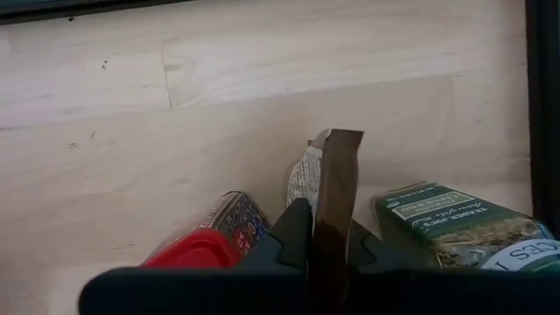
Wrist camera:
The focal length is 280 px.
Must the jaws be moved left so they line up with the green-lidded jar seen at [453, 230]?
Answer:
nope
